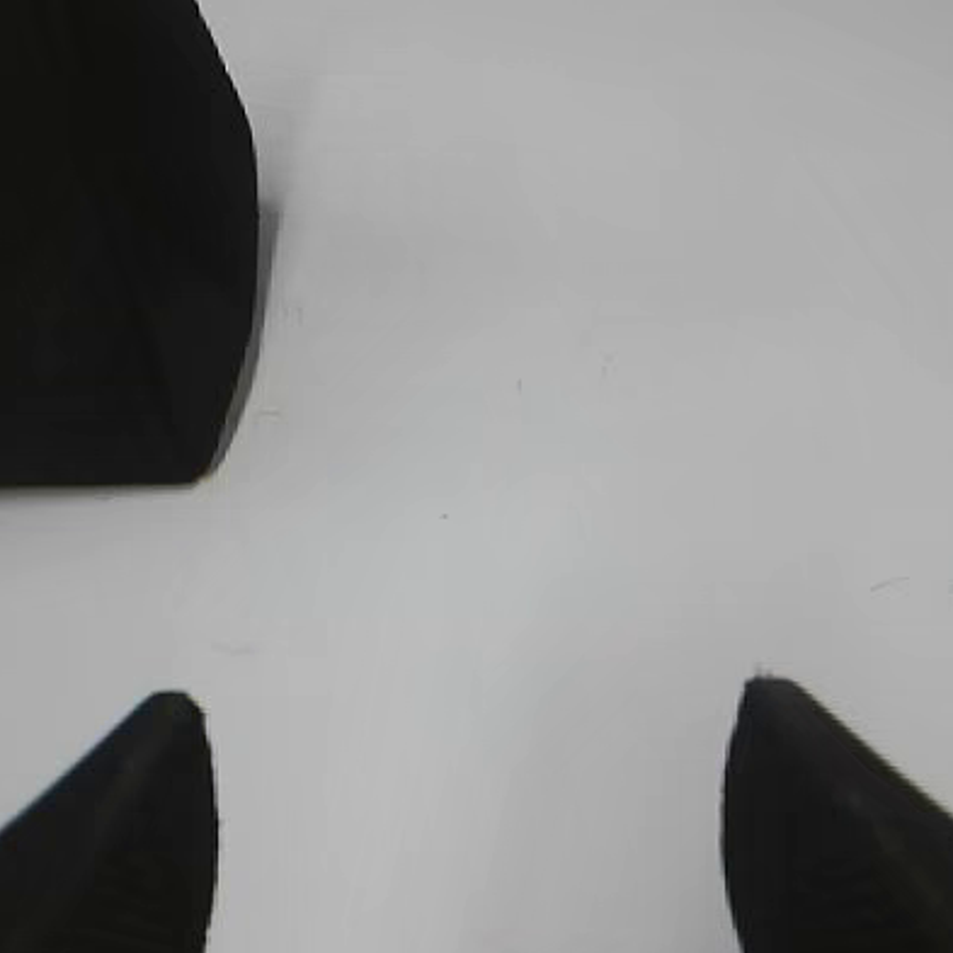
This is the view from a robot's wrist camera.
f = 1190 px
Which side of the fingers is the bag at (1, 241) on, and how far over? Round it.
Answer: 0.13 metres left.
Report the distance the bag at (1, 241) lies ahead of the fingertips along the gripper's heading. Round it.
Answer: 0.25 metres.
